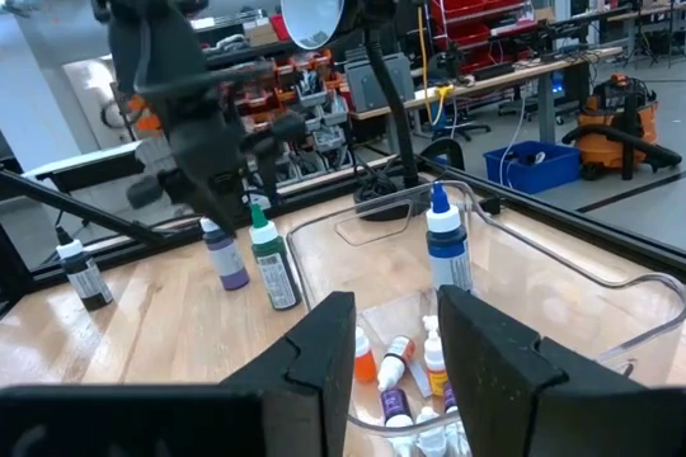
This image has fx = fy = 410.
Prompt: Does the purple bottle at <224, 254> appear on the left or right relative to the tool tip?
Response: Easy: left.

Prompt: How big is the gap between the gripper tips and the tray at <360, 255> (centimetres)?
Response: 40.6 centimetres.

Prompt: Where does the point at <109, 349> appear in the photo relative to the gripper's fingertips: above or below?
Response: In the photo, the point at <109, 349> is below the gripper's fingertips.

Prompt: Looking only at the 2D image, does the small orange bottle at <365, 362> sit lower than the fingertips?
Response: Yes.

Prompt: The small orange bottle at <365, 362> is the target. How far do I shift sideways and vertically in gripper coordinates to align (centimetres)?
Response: You'd move 0.5 centimetres left and 14.7 centimetres down.

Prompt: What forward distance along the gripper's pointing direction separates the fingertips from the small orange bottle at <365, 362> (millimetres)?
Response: Roughly 160 millimetres.

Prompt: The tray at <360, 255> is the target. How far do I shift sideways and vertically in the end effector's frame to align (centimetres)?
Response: The gripper should go 0.8 centimetres left and 15.6 centimetres down.

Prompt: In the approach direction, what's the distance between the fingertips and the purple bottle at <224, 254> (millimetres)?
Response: I'd say 369 millimetres.

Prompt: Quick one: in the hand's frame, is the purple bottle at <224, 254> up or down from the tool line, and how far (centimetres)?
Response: It's 15.2 centimetres down in the gripper's frame.

